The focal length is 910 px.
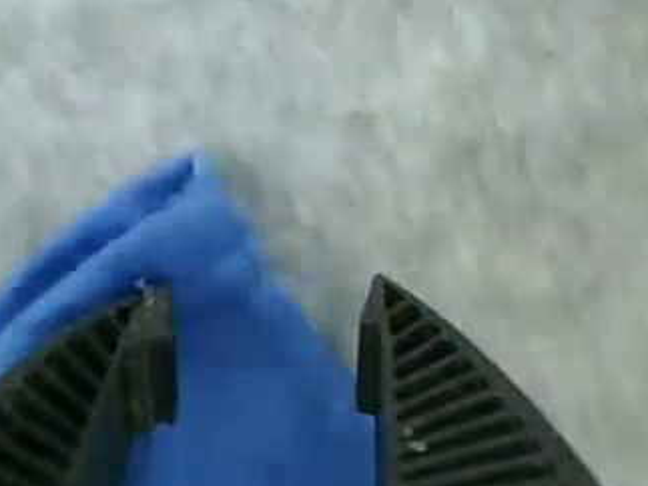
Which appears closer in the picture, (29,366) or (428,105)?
(29,366)

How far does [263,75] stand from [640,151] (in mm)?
61

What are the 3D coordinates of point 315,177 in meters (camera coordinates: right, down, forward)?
(-0.001, -0.010, 0.135)

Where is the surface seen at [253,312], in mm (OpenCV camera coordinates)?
(-10, 10, 133)

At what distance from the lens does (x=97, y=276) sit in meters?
0.125

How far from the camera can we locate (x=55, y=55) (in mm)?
120

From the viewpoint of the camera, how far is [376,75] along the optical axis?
0.131m

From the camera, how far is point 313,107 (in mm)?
131

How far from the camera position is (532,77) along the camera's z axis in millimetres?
138

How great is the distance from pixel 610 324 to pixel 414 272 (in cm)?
3.6

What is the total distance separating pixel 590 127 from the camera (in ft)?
0.469

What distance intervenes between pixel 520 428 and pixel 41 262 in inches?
2.68

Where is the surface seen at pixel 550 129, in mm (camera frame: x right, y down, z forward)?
(34, -17, 142)

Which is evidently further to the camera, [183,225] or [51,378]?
[183,225]

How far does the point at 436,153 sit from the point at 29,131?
0.196 feet

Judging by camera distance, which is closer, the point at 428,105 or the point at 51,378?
the point at 51,378

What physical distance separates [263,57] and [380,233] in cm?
3.3

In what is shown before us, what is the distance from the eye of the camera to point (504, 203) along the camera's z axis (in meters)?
0.144

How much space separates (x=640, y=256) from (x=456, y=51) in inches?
1.87

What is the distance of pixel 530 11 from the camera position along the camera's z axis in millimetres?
133

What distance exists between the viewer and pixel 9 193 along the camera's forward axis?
125 millimetres
